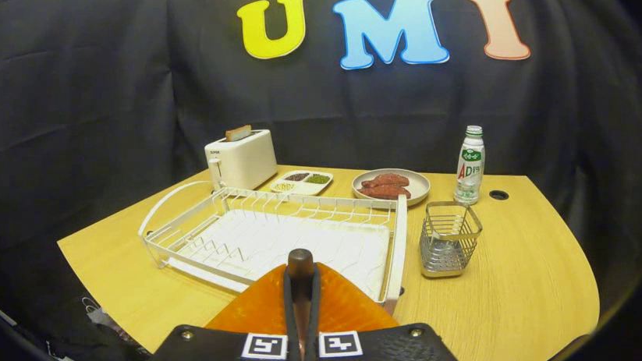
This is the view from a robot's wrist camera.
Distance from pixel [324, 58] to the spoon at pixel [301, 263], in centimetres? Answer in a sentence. The real-world distance between the spoon at pixel [301, 263] and pixel [324, 58] is approximately 84.0 cm.
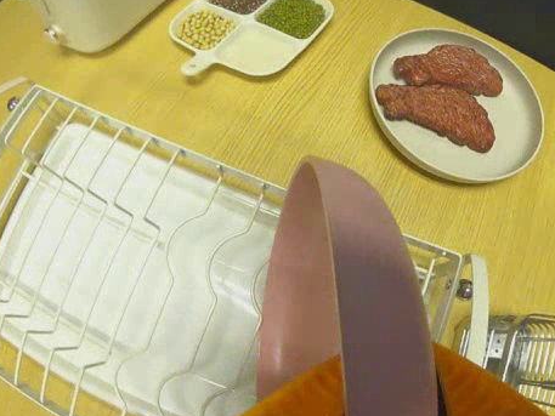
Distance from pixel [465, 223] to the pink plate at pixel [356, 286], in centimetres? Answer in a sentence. The real-world distance between the pink plate at pixel [356, 286] and pixel [465, 223] is approximately 28.6 cm.
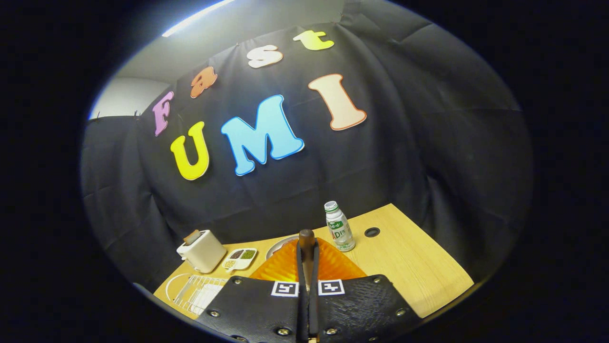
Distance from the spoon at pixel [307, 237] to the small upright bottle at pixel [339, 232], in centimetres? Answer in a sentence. The real-world distance between the small upright bottle at pixel [339, 232] and the spoon at pixel [307, 237] is approximately 32.5 cm.
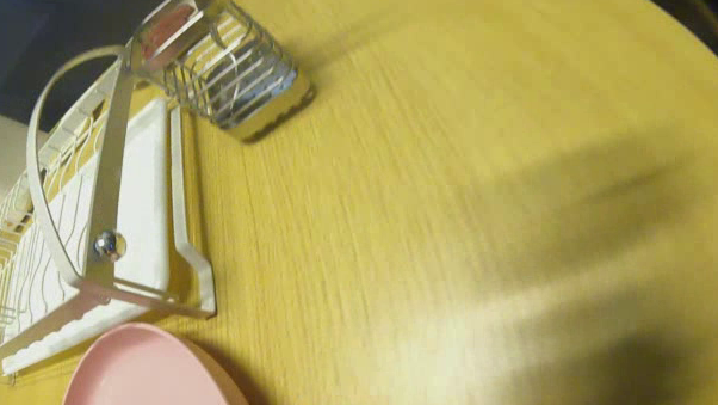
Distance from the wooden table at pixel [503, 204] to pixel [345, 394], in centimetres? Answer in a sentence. The real-world distance between pixel [345, 394] and the wooden table at pixel [503, 204] is approximately 12.3 cm.
